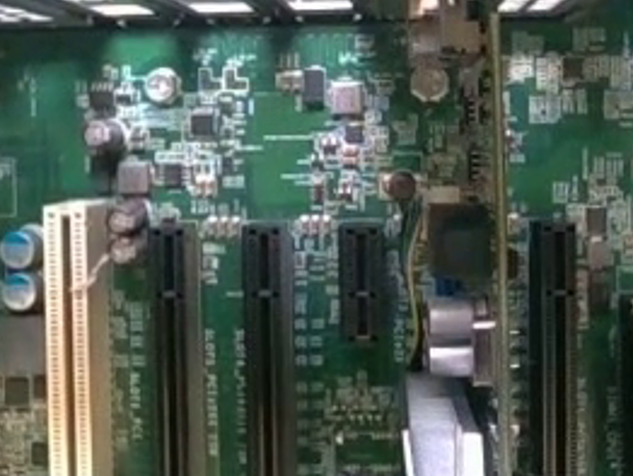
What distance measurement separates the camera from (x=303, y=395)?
0.707 ft

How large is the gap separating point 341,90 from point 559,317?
0.07 metres

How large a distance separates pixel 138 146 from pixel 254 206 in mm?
29

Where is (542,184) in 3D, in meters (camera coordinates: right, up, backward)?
(0.049, 0.012, -0.205)

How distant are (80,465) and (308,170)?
7.9 centimetres

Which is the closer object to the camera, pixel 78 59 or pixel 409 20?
pixel 409 20

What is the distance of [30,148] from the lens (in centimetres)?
21.5

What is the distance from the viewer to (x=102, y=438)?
21.5 centimetres

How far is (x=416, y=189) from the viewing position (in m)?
0.21

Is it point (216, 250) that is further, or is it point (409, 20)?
point (216, 250)

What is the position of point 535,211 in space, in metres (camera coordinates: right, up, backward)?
(0.048, 0.006, -0.205)

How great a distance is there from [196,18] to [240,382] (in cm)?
8.1

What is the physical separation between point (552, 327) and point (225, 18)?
0.10 m

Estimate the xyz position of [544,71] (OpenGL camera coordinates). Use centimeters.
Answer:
(5.0, 3.6, -20.1)

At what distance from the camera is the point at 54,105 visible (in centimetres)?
21.3

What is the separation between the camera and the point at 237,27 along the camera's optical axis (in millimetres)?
207

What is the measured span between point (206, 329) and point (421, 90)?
71 millimetres

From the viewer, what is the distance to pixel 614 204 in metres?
0.20

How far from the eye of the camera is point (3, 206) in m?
0.22

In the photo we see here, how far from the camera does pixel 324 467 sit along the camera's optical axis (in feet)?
0.71
